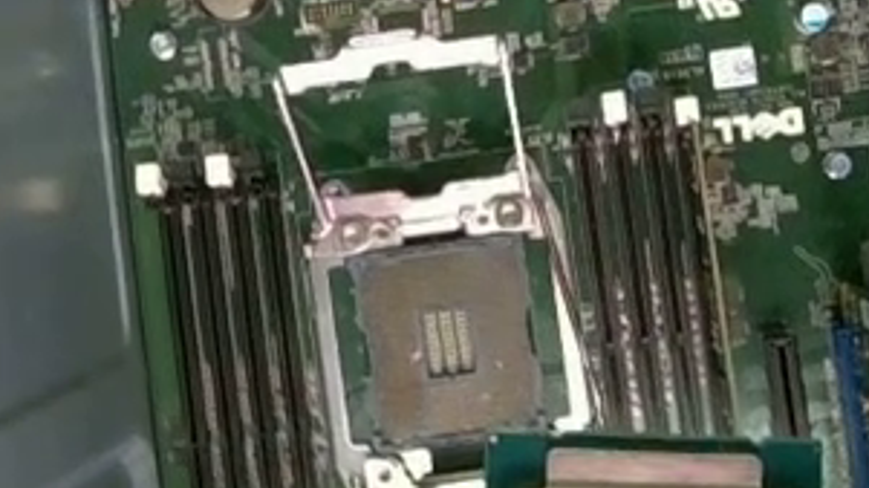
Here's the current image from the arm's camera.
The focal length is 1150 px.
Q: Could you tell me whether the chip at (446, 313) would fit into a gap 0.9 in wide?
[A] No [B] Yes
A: A
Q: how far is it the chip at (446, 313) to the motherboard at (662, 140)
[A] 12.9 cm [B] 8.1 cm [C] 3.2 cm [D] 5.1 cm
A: B
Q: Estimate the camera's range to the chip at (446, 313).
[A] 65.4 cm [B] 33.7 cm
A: B
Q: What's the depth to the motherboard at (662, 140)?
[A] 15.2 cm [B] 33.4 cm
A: B
